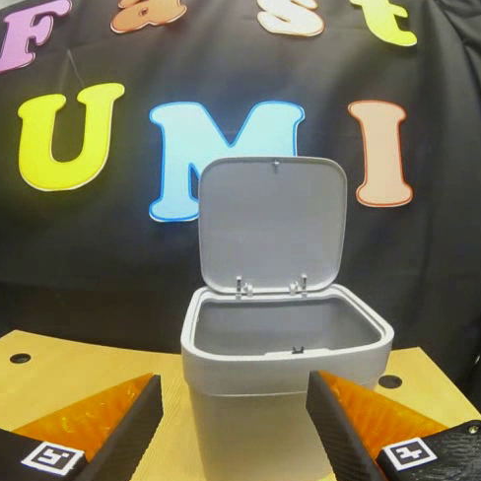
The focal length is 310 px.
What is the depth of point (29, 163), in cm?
63.2
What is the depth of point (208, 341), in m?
0.42
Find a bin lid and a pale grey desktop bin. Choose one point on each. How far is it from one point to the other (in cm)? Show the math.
Bin lid: pixel (271, 197), depth ≈ 39.7 cm
Pale grey desktop bin: pixel (276, 325), depth ≈ 42.9 cm
Difference in the image plane ≈ 19.9 cm
Depth difference = 42.9 − 39.7 = 3.2 cm
Total distance = √(difference in the image plane² + depth difference²) = √(19.9² + 3.2²) = 20.2 cm
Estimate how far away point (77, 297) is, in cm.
68.6
